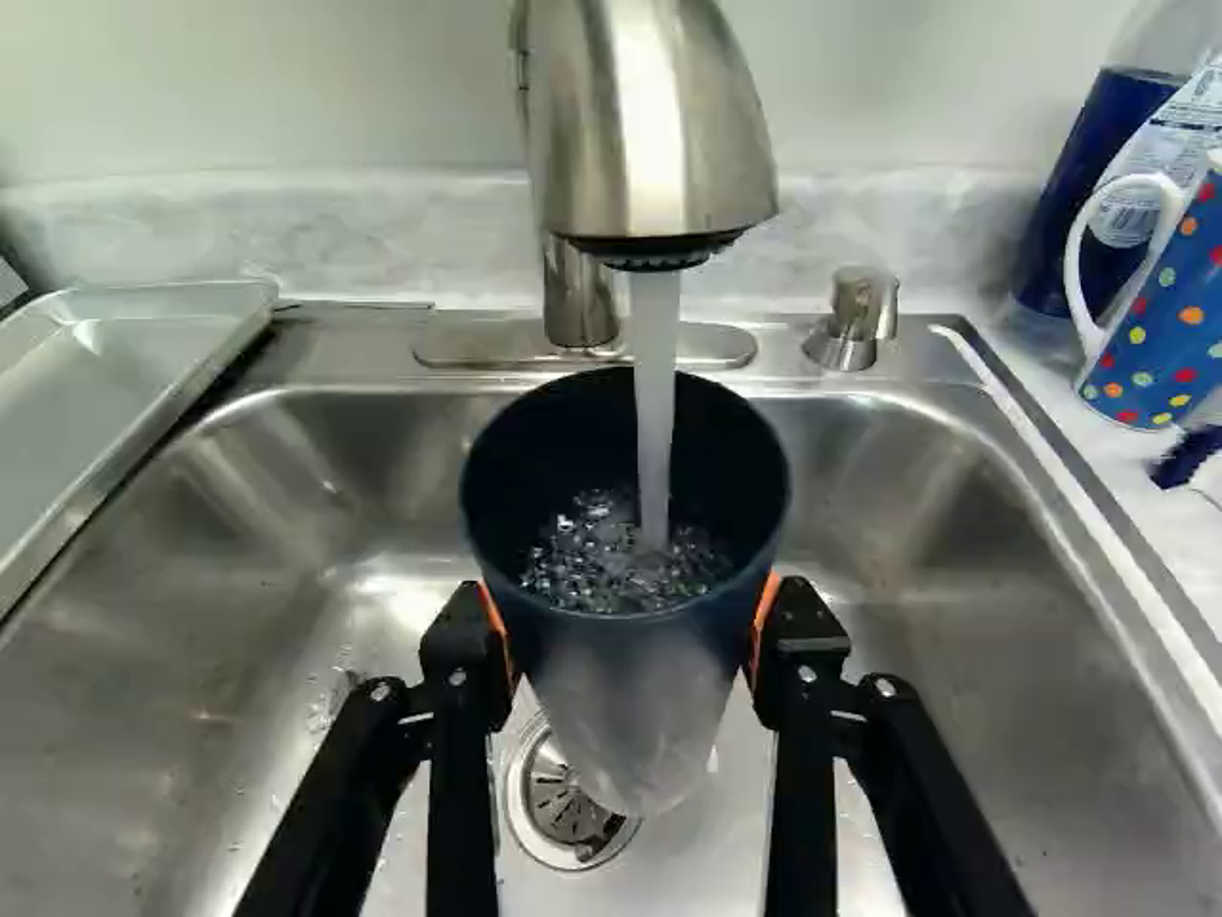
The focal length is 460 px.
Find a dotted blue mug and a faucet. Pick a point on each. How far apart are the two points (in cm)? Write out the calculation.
Dotted blue mug: at (1142, 373), depth: about 24.8 cm
Faucet: at (652, 170), depth: about 8.1 cm
Difference in the image plane: about 28.6 cm
Depth difference = 24.8 - 8.1 = 16.7 cm
Straight-line distance = sqrt(difference in the image plane^2 + depth difference^2) = sqrt(28.6^2 + 16.7^2) = 33.1 cm
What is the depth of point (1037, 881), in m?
0.20
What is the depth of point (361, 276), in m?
0.39
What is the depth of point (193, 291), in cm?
37.3
